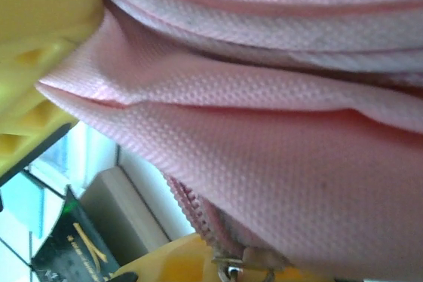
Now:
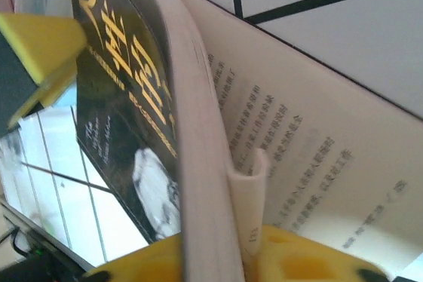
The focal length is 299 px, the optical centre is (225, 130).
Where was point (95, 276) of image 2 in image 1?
on the gripper
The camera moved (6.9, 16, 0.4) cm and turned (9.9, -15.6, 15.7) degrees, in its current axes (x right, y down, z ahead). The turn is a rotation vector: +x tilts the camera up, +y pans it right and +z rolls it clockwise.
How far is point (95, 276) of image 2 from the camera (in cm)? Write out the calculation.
Same point in image 1: it moves with the camera, so can't triangulate
Depth ≈ 6.3 cm
